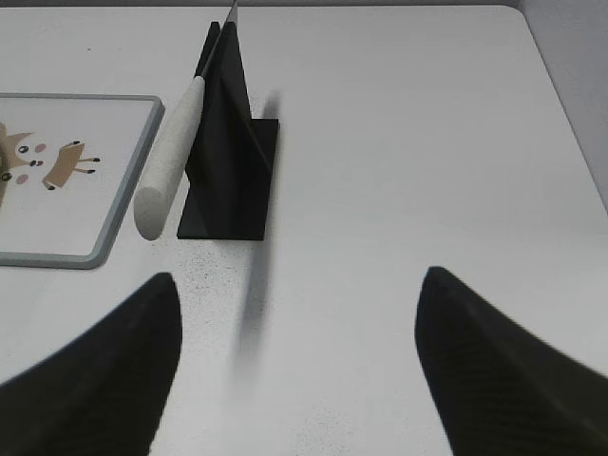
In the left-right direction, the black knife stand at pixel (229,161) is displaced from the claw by 5.7 centimetres left.
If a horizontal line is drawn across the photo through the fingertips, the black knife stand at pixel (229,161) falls above it.
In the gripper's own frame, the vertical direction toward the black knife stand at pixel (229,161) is down.
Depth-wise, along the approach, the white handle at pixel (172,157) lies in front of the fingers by 16.6 centimetres.
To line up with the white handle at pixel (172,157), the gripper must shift left.
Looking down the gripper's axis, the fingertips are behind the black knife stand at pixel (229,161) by 28.3 centimetres.
